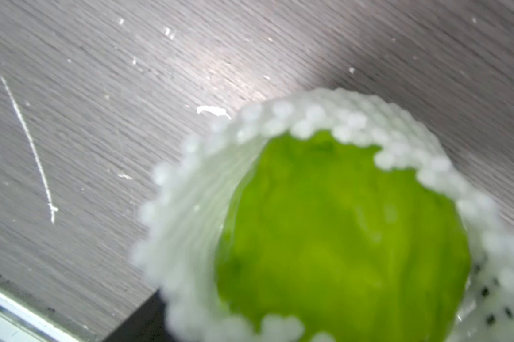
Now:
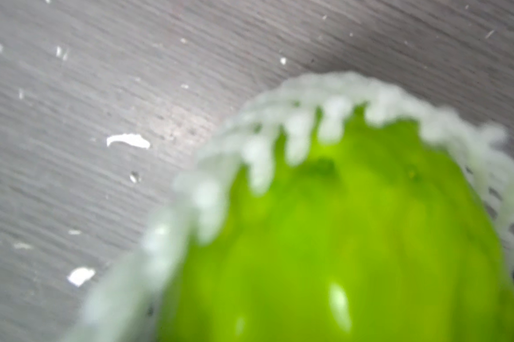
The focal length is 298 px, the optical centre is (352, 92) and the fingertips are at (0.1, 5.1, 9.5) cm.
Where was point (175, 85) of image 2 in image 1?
[258, 75]
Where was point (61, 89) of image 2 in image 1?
[166, 62]
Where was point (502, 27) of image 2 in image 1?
out of view
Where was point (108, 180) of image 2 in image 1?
[194, 139]
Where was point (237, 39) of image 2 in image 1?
[315, 45]
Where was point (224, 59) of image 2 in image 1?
[302, 60]
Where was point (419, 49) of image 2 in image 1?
[472, 80]
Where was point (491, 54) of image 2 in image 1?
out of view
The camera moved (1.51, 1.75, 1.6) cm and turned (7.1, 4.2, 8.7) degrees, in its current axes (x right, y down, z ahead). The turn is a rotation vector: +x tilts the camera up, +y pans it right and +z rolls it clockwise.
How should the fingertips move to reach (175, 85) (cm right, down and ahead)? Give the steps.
In image 1: (258, 75)
Lens distortion: small
Without the rotation = (258, 75) rotated by (-7.1, -4.2, -8.7) degrees = (234, 128)
Shift in x = 234 − 175 = 59 px
Pixels from centre = 234 − 352 = -118 px
Depth = (focal length × move right − pixels from centre × move ahead) / shift = (298 × 1.51 − (-118) × 1.6) / 59 = (449.98 − (-188.8)) / 59 = 638.78 / 59 = 10.8 cm
Right of the camera = (x − centre x) × depth / focal length = (175 − 352) × 10.8 / 298 = -6.4 cm
Down from the camera = (y − centre y) × depth / focal length = (85 − 92) × 10.8 / 298 = -0.3 cm
From the fingertips = (right, down, depth) − fingertips = (-6.4, -0.3, 10.8) − (0.1, 5.1, 9.5) = (-6.5, -5.4, 1.3) cm
If I closed now, would that point be between the fingertips? no
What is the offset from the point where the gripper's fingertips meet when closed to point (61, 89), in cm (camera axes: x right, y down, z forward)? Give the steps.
In image 1: (166, 62)
Lens distortion: small
Without the rotation = (166, 62) rotated by (-7.1, -4.2, -8.7) degrees = (134, 130)
Shift in x = 134 − 61 = 73 px
Pixels from centre = 134 − 352 = -218 px
Depth = (focal length × move right − pixels from centre × move ahead) / shift = (298 × 1.51 − (-218) × 1.6) / 73 = (449.98 − (-348.8)) / 73 = 798.78 / 73 = 10.9 cm
Right of the camera = (x − centre x) × depth / focal length = (61 − 352) × 10.9 / 298 = -10.6 cm
Down from the camera = (y − centre y) × depth / focal length = (89 − 92) × 10.9 / 298 = -0.1 cm
From the fingertips = (right, down, depth) − fingertips = (-10.6, -0.1, 10.9) − (0.1, 5.1, 9.5) = (-10.7, -5.2, 1.4) cm
If I closed now, would that point be between the fingertips? no
